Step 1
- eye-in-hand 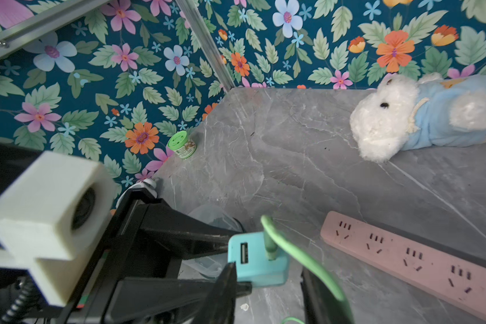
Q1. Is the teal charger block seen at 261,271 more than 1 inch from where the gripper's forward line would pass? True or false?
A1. false

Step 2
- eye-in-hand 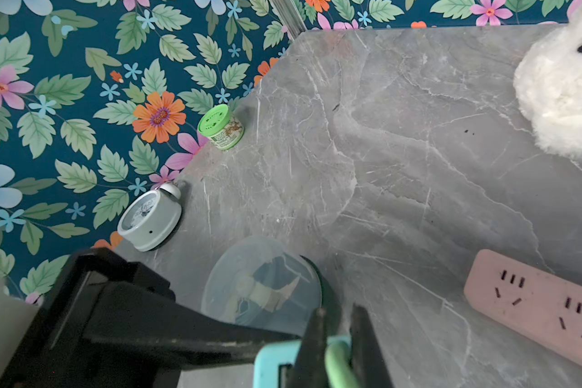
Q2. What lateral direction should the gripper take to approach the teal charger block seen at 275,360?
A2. left

